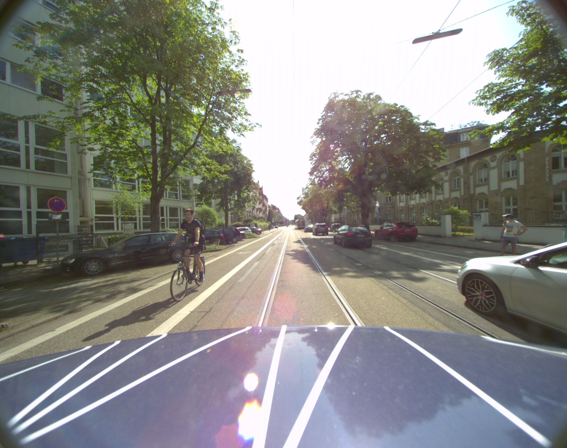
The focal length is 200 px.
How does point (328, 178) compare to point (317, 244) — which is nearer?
point (317, 244)

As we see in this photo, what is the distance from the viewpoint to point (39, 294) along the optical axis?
5.79m

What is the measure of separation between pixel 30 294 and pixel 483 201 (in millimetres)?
30818

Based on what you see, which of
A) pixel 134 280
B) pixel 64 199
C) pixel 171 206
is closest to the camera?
pixel 134 280

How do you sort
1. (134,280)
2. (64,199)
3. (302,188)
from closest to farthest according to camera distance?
(134,280), (64,199), (302,188)

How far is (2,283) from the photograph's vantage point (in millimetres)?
6770

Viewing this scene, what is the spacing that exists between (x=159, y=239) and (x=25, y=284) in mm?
4275

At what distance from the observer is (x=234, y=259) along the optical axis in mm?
10393

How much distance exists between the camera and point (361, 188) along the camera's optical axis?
75.0 feet

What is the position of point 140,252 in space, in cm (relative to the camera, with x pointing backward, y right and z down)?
(-813, -590, 106)

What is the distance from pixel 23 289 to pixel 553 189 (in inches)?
1197

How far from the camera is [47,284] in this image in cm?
712

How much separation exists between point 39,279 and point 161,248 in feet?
13.1

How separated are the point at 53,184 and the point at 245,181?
15551 mm

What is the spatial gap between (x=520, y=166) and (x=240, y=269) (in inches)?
934

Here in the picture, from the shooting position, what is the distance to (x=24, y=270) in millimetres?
8727

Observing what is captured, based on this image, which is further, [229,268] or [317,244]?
[317,244]

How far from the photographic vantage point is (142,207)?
1989cm

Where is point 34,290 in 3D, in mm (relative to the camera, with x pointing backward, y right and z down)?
(-6281, -7906, 2029)

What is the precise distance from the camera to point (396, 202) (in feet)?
116

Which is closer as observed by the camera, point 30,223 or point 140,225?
point 30,223

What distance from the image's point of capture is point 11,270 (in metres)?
8.73

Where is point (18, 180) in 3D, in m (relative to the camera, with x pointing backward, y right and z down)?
(-10.91, -14.58, -2.50)
